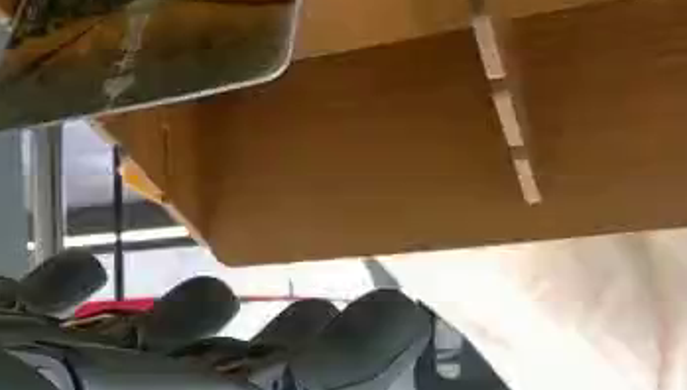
The estimated depth of the spot at pixel (414,38) from the camera is 26.1 centimetres.
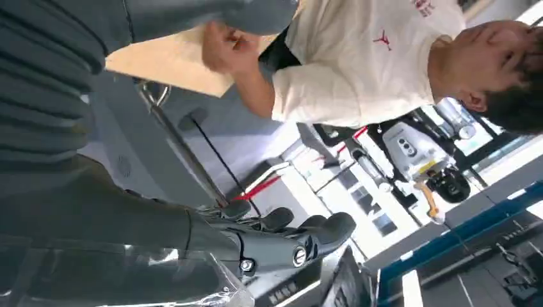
The estimated depth of the spot at pixel (440,135) from the camera is 172.3 centimetres.
